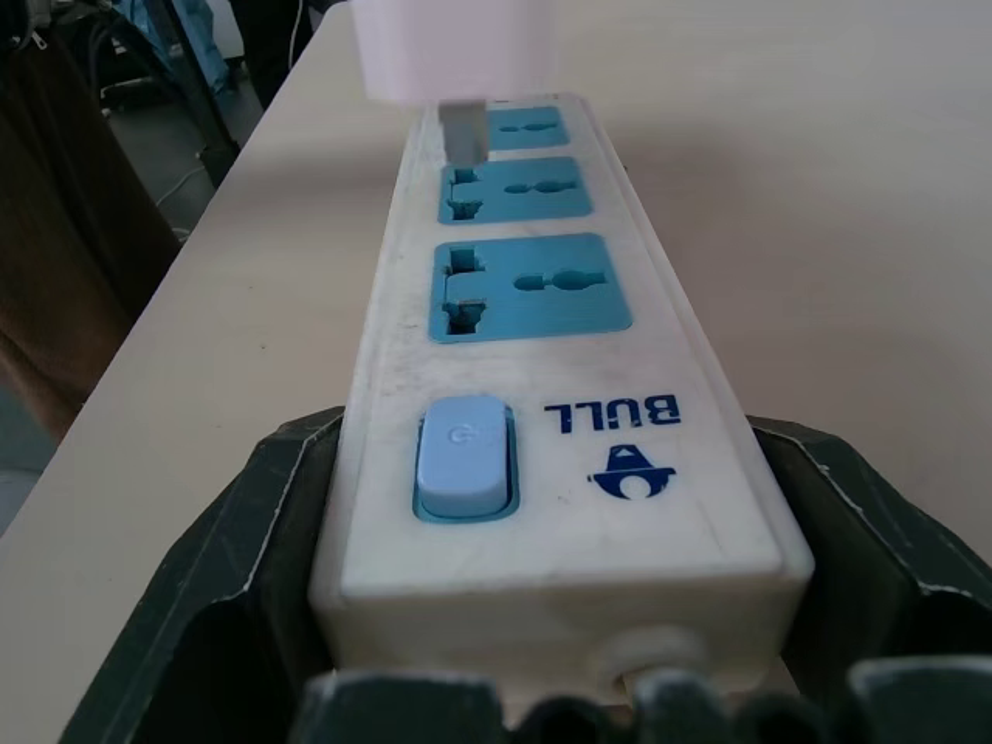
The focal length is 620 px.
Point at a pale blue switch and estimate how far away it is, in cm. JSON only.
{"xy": [462, 481], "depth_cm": 6.9}
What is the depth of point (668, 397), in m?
0.079
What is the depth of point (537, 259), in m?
0.107
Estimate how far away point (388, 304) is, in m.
0.101
